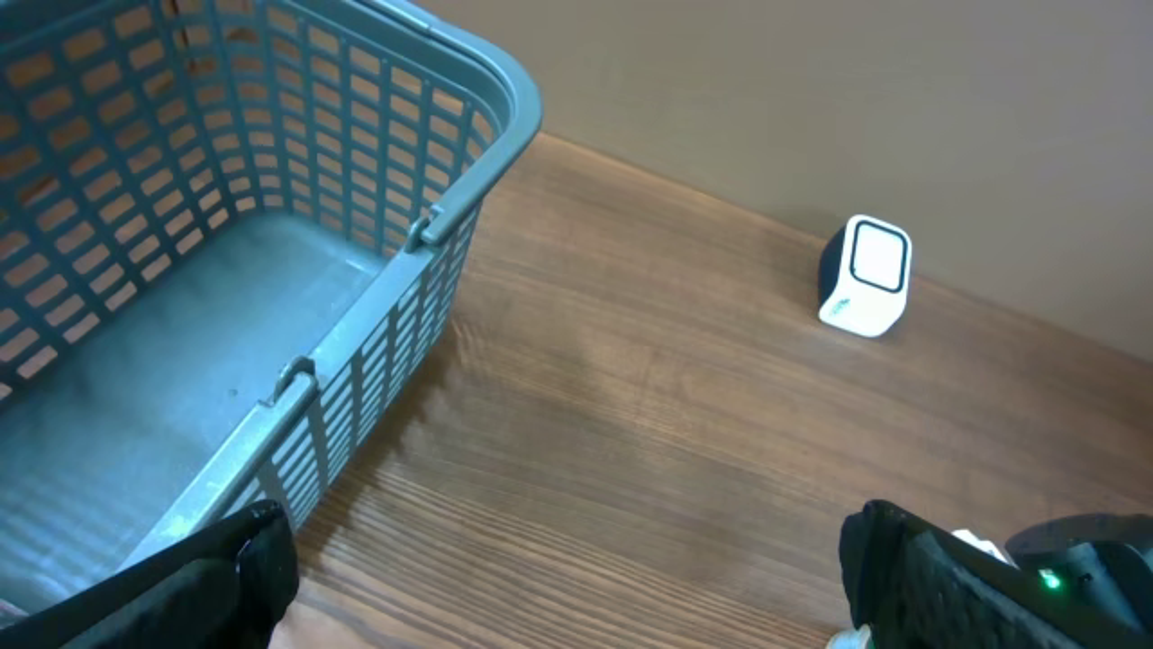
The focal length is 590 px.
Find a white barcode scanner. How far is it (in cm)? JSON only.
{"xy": [867, 258], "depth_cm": 70.1}
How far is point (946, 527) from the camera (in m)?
0.61
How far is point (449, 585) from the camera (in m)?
0.47
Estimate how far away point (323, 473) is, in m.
0.40
